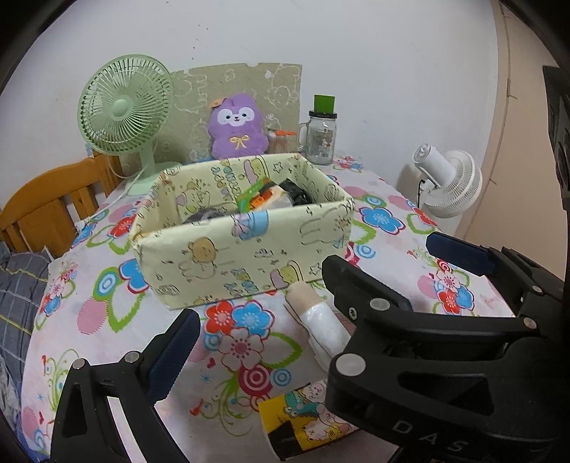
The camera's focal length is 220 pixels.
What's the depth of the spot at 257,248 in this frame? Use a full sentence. The camera is separated from the spot at 257,248 by 176 millimeters.
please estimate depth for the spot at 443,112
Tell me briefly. The depth at the spot at 443,112 is 613 millimeters.
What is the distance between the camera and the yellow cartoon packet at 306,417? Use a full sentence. The z-distance from the camera to the yellow cartoon packet at 306,417 is 115 millimeters.
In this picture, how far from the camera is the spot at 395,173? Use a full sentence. The camera is separated from the spot at 395,173 by 770 millimeters.
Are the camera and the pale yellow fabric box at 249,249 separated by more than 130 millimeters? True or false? True.
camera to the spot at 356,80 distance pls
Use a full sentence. Measured from the camera, the spot at 356,80 is 509 millimeters away.
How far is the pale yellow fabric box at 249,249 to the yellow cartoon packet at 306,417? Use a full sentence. The distance separating the pale yellow fabric box at 249,249 and the yellow cartoon packet at 306,417 is roughly 134 millimeters.
